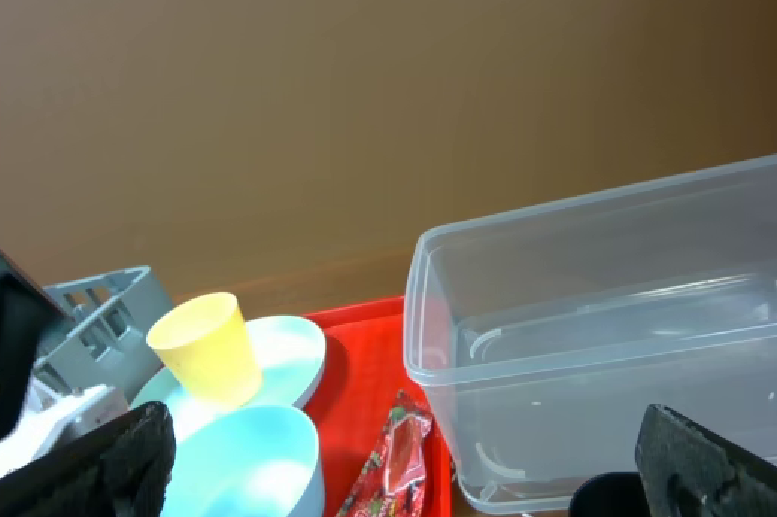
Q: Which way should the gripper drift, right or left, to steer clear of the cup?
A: right
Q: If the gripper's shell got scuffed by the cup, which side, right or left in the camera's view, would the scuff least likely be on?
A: right
